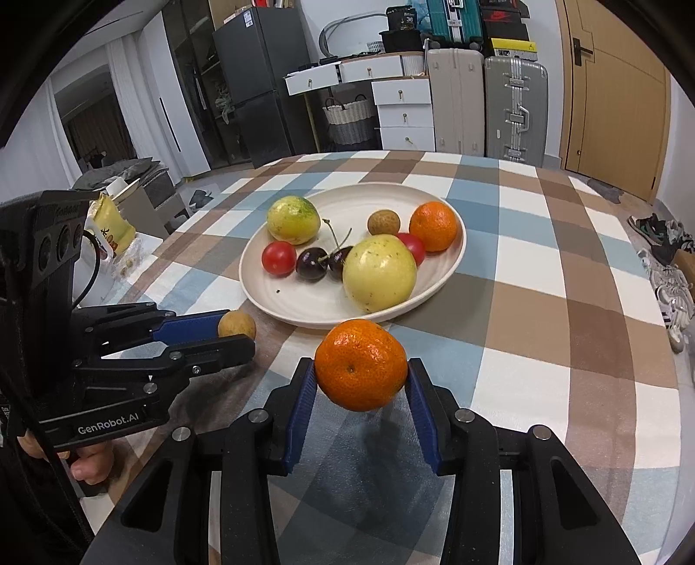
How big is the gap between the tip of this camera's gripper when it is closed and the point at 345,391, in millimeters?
26

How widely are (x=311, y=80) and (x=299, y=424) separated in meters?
1.847

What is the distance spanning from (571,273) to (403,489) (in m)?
0.210

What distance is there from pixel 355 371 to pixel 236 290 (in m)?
0.181

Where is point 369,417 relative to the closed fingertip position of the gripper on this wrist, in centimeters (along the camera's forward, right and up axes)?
(0.8, 0.4, -2.7)

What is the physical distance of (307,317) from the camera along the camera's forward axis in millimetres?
189

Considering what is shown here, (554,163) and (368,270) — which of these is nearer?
(368,270)

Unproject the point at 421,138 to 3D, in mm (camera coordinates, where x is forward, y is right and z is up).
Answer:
(1327, 357, 948)

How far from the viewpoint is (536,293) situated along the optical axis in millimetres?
170

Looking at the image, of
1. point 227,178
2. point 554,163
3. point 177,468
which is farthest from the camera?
point 227,178

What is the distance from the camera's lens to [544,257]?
192 mm

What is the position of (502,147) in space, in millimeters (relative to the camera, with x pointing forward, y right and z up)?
(1094, 748, 807)

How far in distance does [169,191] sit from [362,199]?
1.729 metres

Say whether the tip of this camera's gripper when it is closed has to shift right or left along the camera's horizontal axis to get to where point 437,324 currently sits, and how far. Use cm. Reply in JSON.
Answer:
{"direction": "right", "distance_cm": 4.9}

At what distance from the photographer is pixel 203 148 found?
214.9 centimetres

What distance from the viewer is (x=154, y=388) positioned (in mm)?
91

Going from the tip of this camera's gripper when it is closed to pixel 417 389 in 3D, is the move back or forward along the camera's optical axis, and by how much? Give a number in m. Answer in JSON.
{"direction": "back", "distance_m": 0.034}

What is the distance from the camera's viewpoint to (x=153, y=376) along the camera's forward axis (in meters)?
0.095

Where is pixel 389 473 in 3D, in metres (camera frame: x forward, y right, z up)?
(0.114, 0.014, -0.087)

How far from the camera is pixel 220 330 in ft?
0.495

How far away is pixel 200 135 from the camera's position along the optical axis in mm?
2022

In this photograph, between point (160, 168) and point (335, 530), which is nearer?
point (335, 530)

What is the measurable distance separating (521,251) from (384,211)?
0.416 feet

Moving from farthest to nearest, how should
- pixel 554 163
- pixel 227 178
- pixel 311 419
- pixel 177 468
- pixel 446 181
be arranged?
pixel 227 178, pixel 554 163, pixel 446 181, pixel 311 419, pixel 177 468

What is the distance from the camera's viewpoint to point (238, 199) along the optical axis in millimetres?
401

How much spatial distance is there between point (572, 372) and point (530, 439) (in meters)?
0.103

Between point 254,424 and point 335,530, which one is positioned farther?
point 335,530
